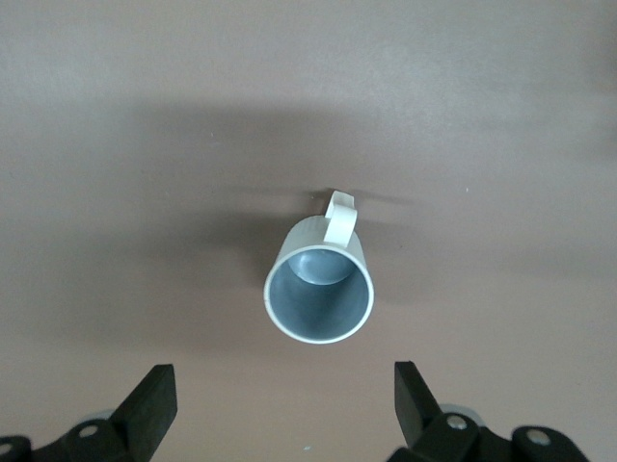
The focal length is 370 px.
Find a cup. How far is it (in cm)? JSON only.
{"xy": [318, 289], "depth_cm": 36.6}
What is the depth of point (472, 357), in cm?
39.2
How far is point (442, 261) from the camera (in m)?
0.359
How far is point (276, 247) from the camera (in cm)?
36.8
